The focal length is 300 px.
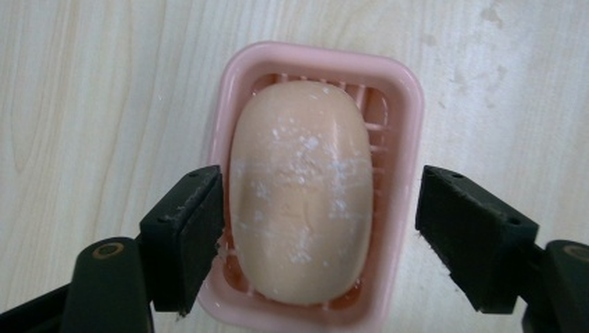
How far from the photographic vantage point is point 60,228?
169 millimetres

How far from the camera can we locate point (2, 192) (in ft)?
0.561

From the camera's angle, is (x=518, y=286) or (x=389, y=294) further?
(x=389, y=294)

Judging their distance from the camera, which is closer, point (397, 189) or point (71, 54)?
point (397, 189)

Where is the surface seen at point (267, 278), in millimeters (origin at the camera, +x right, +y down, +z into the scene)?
(-11, 44, 118)

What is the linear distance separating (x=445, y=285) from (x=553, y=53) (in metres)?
0.127

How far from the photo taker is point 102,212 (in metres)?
0.167

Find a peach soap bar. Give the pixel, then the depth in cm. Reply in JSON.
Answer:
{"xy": [302, 189], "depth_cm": 11.2}

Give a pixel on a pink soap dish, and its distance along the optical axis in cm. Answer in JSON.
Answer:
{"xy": [409, 90], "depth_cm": 12.4}

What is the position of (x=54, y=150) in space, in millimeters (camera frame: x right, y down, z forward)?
(-135, -9, 168)

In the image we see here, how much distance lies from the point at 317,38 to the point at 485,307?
135mm

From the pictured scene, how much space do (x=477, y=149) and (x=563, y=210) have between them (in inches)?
2.04

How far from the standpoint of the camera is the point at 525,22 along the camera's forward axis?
0.147 m

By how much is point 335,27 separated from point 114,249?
140 millimetres

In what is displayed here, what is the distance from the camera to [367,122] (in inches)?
5.51

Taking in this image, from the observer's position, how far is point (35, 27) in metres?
0.166

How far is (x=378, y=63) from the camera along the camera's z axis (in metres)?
0.125

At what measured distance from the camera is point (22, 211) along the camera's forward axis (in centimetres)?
17.0

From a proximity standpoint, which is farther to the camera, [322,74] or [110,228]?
[110,228]
